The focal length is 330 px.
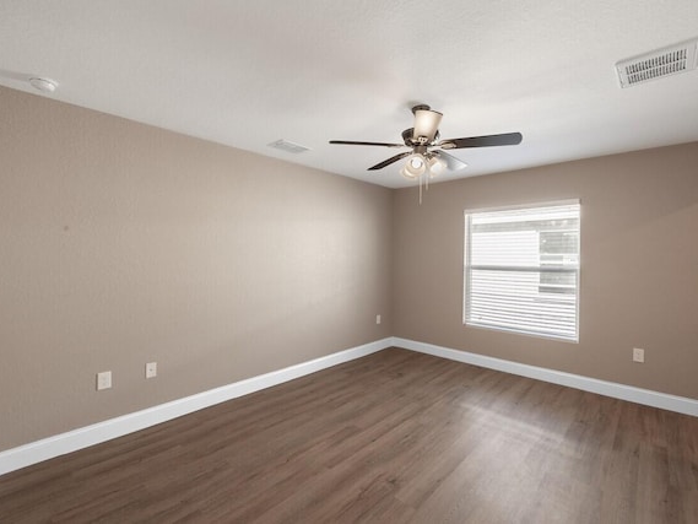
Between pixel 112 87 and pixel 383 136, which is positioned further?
pixel 383 136

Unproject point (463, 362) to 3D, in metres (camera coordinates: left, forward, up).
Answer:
(-1.55, 4.45, -1.36)

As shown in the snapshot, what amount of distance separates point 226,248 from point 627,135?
3816 millimetres

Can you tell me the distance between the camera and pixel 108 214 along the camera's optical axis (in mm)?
2680

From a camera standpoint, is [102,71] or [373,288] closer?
[102,71]

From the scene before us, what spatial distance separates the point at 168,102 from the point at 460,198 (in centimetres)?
351

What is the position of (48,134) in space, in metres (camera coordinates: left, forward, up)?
(2.08, 2.43, 0.89)

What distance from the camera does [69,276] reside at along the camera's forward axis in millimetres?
2515

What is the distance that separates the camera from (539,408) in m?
3.09

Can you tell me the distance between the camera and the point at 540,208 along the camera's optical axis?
152 inches

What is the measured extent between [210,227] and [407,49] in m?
2.35

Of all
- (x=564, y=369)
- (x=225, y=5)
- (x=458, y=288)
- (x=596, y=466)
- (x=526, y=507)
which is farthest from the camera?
(x=458, y=288)

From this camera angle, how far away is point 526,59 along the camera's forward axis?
5.84 ft

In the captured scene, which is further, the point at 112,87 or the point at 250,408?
the point at 250,408

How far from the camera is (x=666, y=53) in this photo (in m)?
1.67

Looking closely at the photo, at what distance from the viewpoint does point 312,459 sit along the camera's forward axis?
236 centimetres

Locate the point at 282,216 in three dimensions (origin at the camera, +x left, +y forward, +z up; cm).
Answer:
(74, 384, 52)

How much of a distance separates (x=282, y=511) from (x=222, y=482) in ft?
1.61

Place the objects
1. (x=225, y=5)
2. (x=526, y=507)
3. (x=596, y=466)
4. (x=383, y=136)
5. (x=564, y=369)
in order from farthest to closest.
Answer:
(x=564, y=369), (x=383, y=136), (x=596, y=466), (x=526, y=507), (x=225, y=5)

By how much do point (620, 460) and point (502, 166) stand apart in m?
2.98

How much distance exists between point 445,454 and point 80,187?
10.8 feet

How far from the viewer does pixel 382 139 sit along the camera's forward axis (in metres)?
3.05

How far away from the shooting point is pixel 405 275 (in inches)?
204
